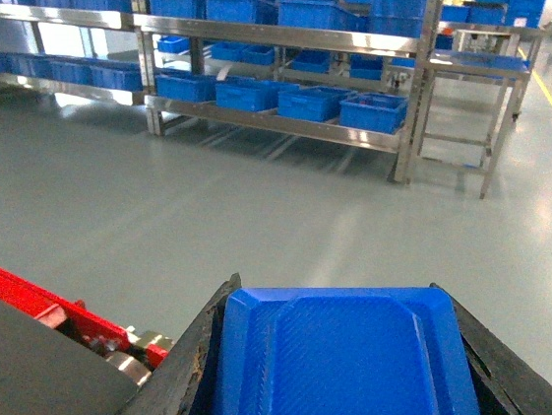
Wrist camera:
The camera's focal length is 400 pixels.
**Question:** Depth estimate for the red-framed conveyor located at (31, 361), please. Measure in centimetres.
**Answer:** 41.9

**Question:** Depth estimate for the surface at (423, 53), please. Measure in centimetres.
**Answer:** 221.3

**Question:** Depth estimate for the surface at (239, 354), please. Measure in centimetres.
**Answer:** 7.5

**Question:** Depth estimate for the surface at (195, 333), please. Measure in centimetres.
**Answer:** 8.0

**Question:** Depth estimate for the surface at (65, 311), please. Measure in centimetres.
**Answer:** 49.2

**Question:** Depth estimate for the surface at (518, 408), please. Measure in centimetres.
**Answer:** 5.9

**Question:** I'd like the distance from the camera to the surface at (277, 413). Measure in centimetres.
**Answer:** 6.2

**Question:** How far is the surface at (369, 37) from me, looking through this camera in centimetres?
**Answer:** 218.2

